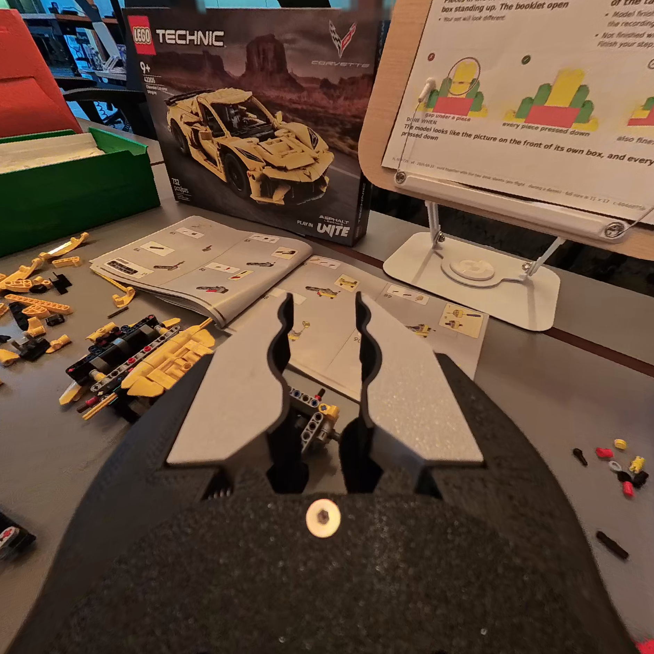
distance from the open instruction booklet located at x=211, y=265 to the grey table located at x=572, y=389: 44.8 cm.
the open instruction booklet located at x=211, y=265 depth estimate: 39.4 cm.
foreground pick, the spot at pixel x=324, y=115 vs the spot at pixel x=36, y=33: The spot at pixel x=324, y=115.
lens-to-grey table located at x=572, y=389 distance: 27.8 cm.
